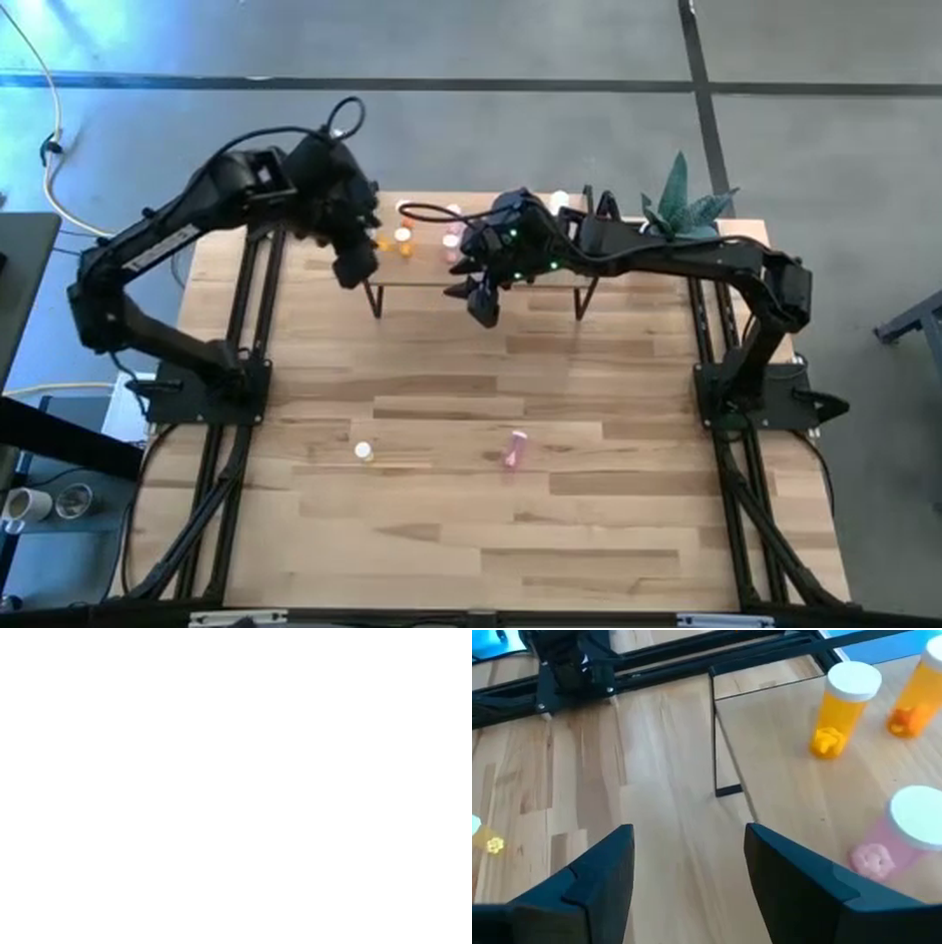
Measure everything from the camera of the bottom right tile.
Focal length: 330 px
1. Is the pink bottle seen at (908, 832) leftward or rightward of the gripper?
right
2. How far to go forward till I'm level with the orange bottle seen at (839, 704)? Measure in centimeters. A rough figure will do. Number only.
9
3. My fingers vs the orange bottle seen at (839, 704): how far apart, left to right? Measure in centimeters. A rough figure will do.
right 9
